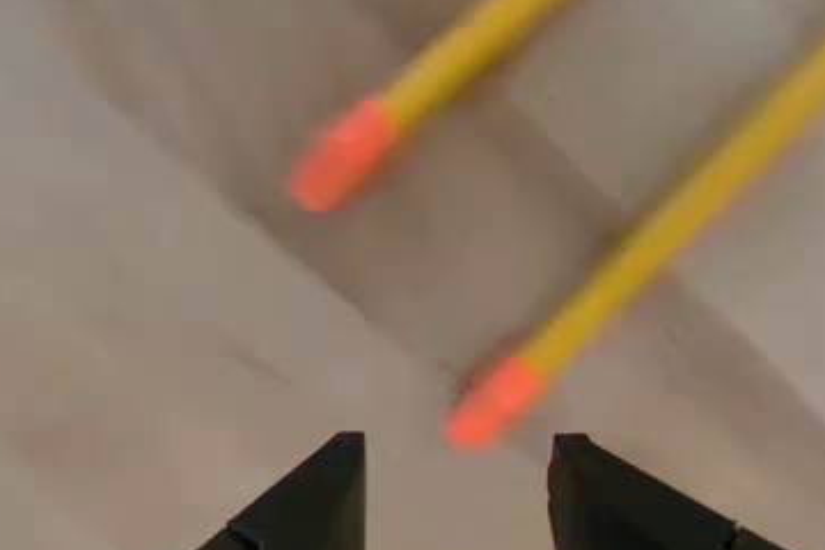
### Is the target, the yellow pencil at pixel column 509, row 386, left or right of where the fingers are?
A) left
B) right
B)

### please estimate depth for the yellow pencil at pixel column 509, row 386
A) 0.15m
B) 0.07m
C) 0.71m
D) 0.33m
A)

